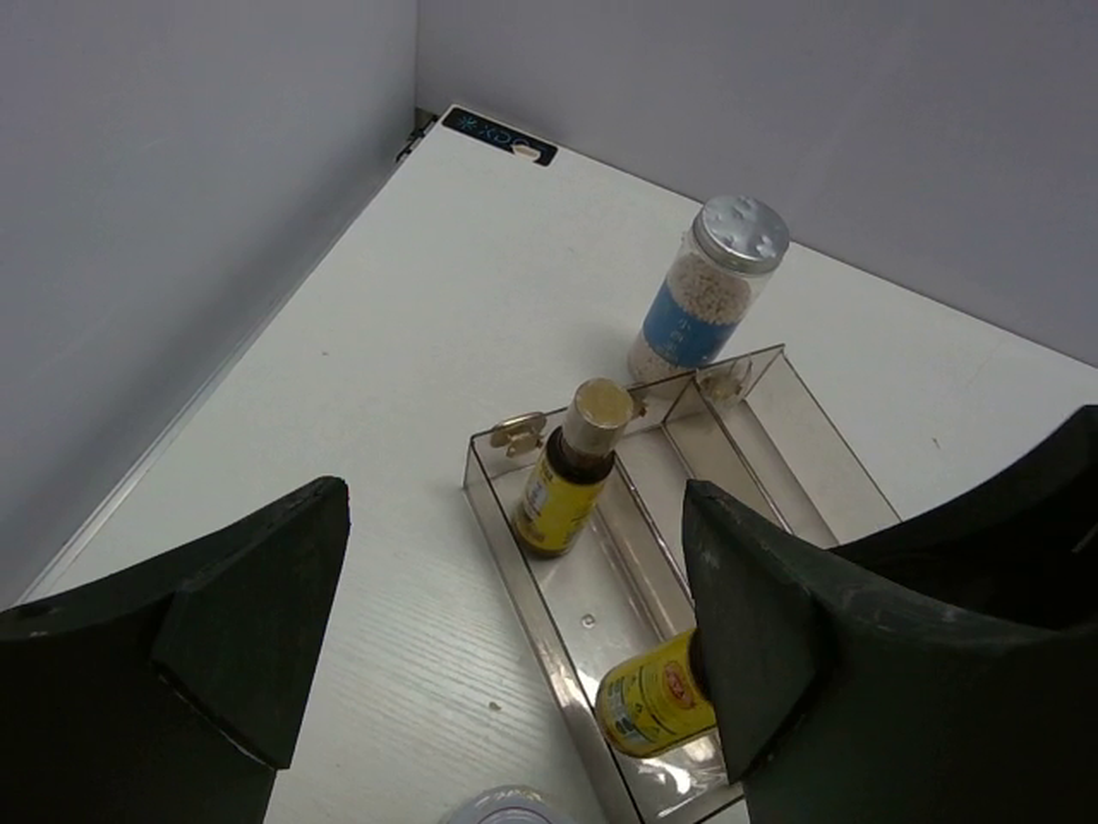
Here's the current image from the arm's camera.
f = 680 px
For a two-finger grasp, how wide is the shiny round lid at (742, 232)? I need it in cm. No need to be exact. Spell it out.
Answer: five centimetres
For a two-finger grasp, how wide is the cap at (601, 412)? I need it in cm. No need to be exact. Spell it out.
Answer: three centimetres
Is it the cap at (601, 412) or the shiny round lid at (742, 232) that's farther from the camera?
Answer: the shiny round lid
